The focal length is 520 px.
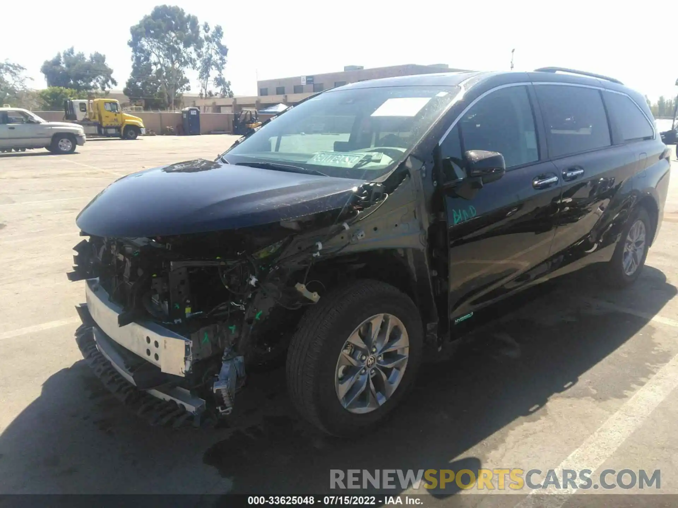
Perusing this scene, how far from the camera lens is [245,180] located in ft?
8.95

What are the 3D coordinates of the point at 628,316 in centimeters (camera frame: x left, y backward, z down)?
(-252, -448, 54)

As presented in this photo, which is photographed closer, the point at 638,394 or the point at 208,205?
the point at 208,205

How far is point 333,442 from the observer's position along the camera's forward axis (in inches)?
111

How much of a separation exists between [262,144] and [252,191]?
1.29 metres

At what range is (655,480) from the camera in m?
2.55

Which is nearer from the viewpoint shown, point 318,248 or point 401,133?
point 318,248

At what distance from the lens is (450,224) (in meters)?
2.93

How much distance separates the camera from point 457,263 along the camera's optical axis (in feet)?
9.92

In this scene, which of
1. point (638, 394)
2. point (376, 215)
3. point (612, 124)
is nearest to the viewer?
point (376, 215)

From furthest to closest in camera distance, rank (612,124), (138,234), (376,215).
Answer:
(612,124)
(376,215)
(138,234)

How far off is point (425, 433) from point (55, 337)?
2938 mm

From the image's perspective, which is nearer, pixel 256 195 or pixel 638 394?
pixel 256 195

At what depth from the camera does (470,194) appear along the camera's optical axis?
9.70ft

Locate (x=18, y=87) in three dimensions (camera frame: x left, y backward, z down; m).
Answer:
(38.05, -61.25, -19.79)

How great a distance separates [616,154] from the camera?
171 inches

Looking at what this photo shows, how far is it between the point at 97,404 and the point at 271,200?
181 centimetres

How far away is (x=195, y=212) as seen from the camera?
228 cm

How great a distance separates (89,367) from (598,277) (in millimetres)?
4475

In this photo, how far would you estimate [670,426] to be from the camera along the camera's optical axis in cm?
297

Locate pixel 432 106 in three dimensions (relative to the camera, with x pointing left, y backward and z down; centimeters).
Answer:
(-57, -311, -89)

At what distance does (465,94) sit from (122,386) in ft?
8.48

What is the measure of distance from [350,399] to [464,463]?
669mm
